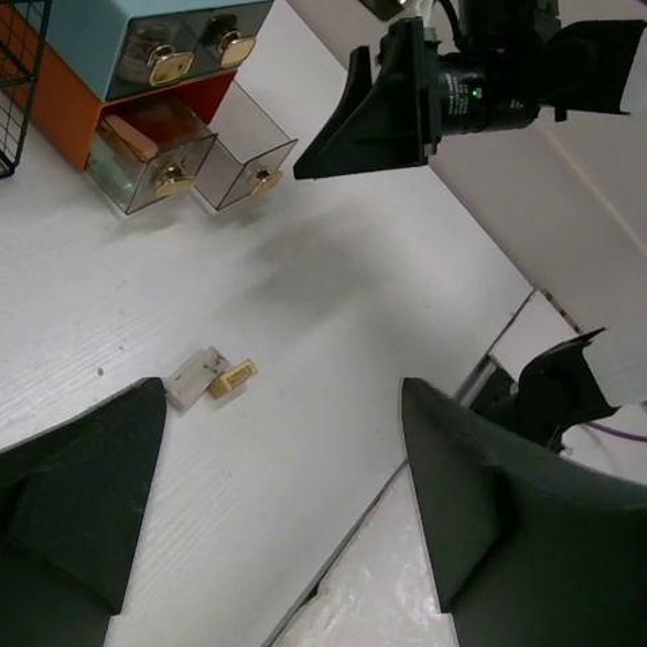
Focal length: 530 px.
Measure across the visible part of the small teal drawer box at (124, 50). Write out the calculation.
Real size ≈ 15.4 cm
Edge pixels: (55, 50), (251, 50)
Size in the image = 251 - 55 = 196 px
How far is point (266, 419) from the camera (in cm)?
41.6
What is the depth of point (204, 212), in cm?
48.6
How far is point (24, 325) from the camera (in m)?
0.35
